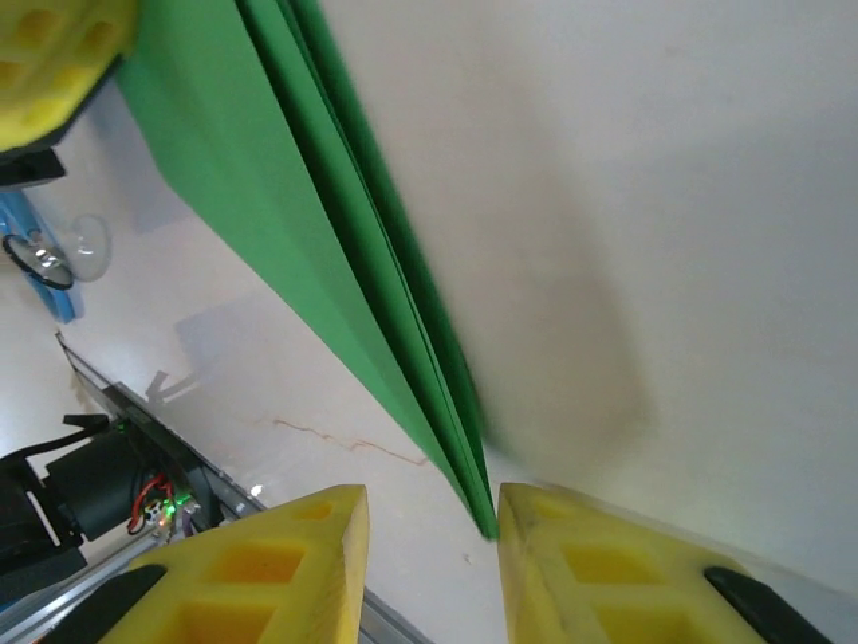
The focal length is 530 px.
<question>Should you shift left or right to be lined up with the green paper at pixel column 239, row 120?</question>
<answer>left</answer>
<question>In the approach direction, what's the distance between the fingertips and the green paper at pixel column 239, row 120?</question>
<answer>0.046 m</answer>
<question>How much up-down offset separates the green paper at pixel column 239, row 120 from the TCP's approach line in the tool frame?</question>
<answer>0.061 m up</answer>
